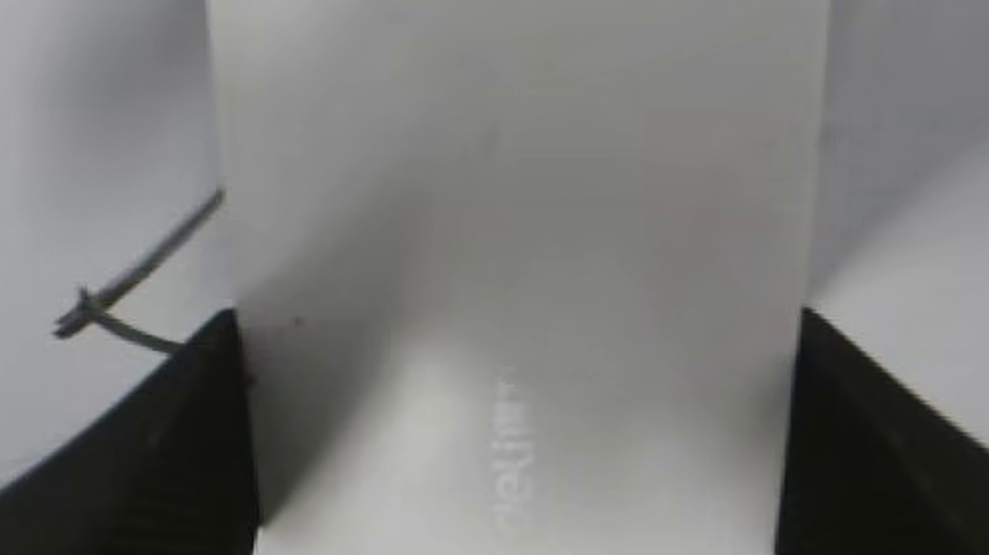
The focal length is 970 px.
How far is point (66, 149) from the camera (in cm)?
14.9
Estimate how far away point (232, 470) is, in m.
0.102
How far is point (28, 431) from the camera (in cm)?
16.8
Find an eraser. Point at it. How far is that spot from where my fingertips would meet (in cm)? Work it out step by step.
Where the fingertips would meet: at (512, 372), depth ≈ 12.1 cm
Eraser: at (518, 187), depth ≈ 10.4 cm
Ahead = object depth - fingertip depth = 10.4 - 12.1 = -1.7 cm
Right of the fingertips ≈ 0.1 cm
Down from the fingertips ≈ -2.3 cm
Straight-line distance = √(ahead² + right² + down²) = √((-1.7)² + 0.1² + (-2.3)²) = 2.9 cm
